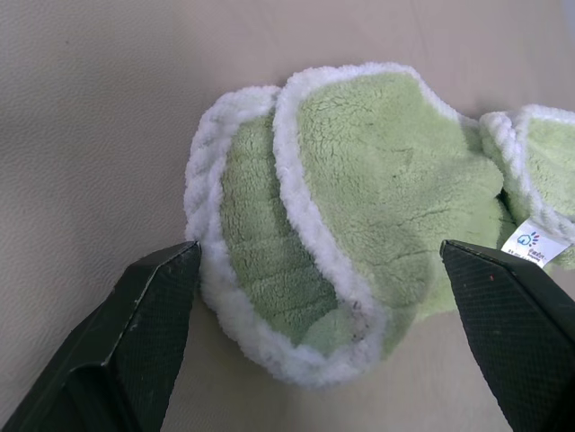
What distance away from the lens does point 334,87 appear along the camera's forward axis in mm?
120

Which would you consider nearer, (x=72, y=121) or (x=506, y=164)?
(x=72, y=121)

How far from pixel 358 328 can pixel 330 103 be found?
0.233ft

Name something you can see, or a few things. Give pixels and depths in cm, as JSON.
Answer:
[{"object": "small white tag", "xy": [536, 244], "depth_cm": 15.6}]

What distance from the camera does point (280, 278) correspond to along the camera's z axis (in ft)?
0.32

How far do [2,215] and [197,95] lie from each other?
5.9 centimetres

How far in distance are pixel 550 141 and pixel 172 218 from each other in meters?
0.20

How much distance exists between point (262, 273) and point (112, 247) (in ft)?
0.13

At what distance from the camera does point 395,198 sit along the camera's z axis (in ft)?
0.40

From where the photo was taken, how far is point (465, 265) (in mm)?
90

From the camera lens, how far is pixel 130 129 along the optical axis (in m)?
0.10

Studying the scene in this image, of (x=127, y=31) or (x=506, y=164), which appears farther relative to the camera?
(x=506, y=164)

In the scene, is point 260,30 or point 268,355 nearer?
point 268,355

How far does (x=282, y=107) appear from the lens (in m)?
0.11

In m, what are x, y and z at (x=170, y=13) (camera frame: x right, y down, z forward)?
(-0.037, -0.064, 0.110)

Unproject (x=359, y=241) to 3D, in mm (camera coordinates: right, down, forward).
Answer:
(22, 7, 107)

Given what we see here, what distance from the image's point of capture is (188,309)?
87 millimetres

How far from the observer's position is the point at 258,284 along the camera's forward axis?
0.10 metres
